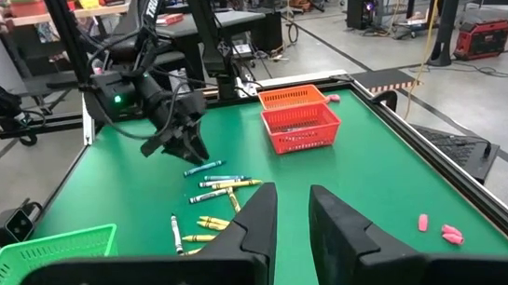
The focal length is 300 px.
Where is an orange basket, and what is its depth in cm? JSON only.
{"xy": [311, 117], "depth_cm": 73.2}
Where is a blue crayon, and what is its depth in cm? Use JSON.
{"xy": [210, 165], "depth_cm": 62.2}
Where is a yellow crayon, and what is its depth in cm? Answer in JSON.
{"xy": [193, 237], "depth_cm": 45.9}
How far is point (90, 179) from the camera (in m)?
0.624
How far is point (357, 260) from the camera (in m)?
0.060
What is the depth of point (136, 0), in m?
0.527
